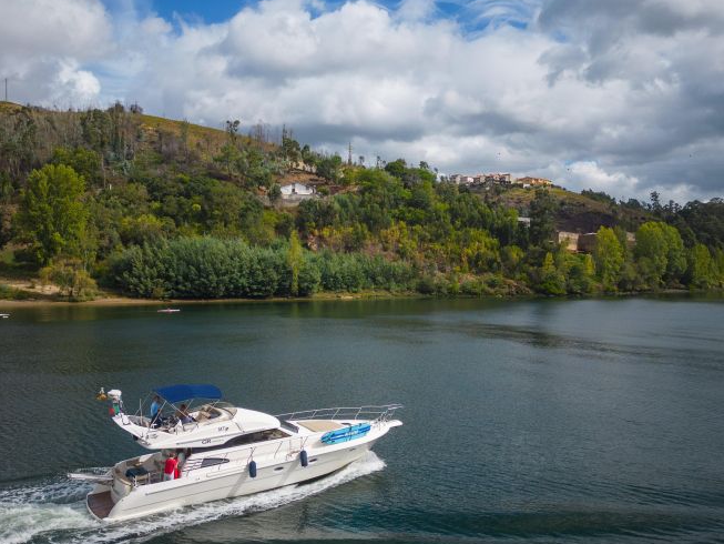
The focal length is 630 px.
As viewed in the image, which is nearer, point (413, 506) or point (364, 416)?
point (413, 506)

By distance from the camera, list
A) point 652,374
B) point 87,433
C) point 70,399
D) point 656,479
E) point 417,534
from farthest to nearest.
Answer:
point 652,374
point 70,399
point 87,433
point 656,479
point 417,534

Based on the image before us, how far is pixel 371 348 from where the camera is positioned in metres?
65.4

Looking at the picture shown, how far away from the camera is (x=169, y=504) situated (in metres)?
26.1

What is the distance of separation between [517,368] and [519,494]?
29.1 m

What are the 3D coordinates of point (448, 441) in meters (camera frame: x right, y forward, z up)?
(4.79, 34.78, -9.39)

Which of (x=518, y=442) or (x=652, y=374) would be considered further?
(x=652, y=374)

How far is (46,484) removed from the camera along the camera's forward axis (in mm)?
28209

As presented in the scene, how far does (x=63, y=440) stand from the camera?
3404 cm

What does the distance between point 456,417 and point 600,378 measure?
19.1 metres

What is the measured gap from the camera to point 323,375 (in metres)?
50.9

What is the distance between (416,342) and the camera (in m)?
70.5

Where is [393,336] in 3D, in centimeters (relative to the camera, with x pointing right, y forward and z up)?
(369, 7449, -775)

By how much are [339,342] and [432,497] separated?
4182 centimetres

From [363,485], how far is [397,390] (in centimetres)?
1772

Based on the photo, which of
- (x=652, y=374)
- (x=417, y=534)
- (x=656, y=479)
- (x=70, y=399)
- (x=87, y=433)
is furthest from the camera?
(x=652, y=374)

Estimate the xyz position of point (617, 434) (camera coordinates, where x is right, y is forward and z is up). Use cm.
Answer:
(1484, 3649, -947)

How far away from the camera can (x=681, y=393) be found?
46396mm

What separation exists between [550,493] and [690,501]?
5.86 m

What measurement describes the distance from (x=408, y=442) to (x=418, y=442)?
55 cm

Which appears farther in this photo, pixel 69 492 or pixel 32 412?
pixel 32 412

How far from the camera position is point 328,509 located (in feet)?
88.3

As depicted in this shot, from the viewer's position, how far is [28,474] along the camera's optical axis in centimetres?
2928
